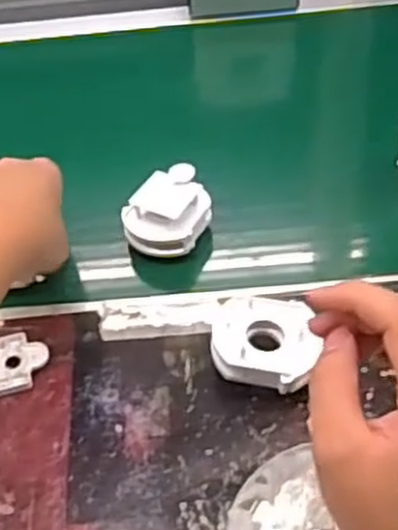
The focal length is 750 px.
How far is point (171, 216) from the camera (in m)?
0.58
